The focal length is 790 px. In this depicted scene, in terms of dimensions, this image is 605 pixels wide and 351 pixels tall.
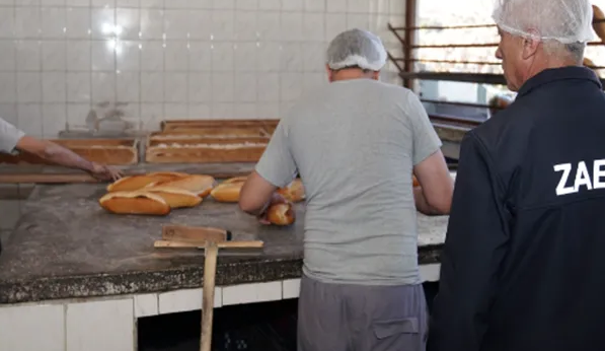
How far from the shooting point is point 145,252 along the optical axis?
7.87 feet

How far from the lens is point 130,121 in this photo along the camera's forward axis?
18.3ft

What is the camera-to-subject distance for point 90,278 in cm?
211

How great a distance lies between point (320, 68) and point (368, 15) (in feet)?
1.77

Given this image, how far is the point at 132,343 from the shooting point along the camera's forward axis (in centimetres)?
217

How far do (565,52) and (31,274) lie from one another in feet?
4.74

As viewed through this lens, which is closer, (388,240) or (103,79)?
(388,240)

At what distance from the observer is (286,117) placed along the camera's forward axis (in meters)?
2.43

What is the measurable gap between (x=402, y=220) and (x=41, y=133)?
3723 mm

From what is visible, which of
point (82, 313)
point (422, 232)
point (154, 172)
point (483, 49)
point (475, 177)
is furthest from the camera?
point (483, 49)

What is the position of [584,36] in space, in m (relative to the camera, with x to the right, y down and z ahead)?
(0.62, -0.31, 1.77)

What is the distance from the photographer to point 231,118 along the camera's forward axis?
5.86m

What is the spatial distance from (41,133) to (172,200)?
2737 millimetres

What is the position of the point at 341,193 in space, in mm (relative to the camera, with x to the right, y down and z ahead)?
(114, 53, 2370)

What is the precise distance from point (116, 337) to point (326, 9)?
4.18 m

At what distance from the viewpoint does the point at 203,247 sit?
94.0 inches

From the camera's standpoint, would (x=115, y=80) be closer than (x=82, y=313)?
No

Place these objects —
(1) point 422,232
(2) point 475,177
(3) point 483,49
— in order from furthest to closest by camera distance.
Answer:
(3) point 483,49 → (1) point 422,232 → (2) point 475,177

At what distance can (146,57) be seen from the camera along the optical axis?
5.57 meters

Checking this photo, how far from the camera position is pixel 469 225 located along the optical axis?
1.71 meters

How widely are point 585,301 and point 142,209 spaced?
66.8 inches

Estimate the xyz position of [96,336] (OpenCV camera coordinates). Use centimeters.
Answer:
(-56, 44, 214)

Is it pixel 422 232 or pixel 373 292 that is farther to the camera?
pixel 422 232
